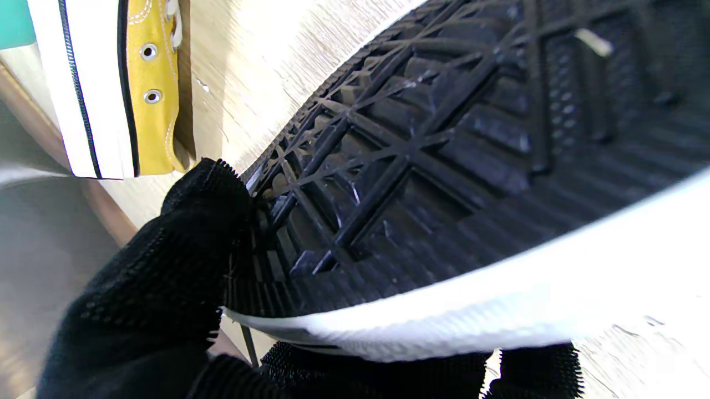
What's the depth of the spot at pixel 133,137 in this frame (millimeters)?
approx. 173 mm
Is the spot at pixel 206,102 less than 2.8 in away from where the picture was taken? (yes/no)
no
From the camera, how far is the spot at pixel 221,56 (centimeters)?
approx. 14.7 cm
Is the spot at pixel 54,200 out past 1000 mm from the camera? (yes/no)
no
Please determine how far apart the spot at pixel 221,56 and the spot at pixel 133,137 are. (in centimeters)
approx. 7.4 cm
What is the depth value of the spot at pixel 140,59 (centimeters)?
approx. 14.5 cm
